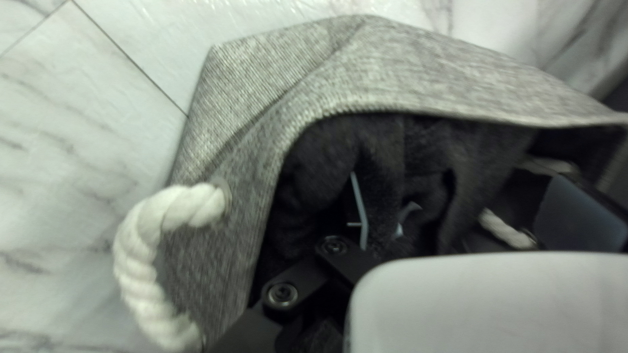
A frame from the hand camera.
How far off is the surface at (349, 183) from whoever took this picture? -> 13.7 cm.
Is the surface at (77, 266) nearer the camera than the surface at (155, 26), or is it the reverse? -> The surface at (155, 26), I think.
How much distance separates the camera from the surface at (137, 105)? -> Its depth is about 18.9 cm.
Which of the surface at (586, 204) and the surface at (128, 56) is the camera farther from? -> The surface at (128, 56), I'd say.
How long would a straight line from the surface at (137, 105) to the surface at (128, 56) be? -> They're about 2.6 cm apart.
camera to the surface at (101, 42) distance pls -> 16.7 cm.
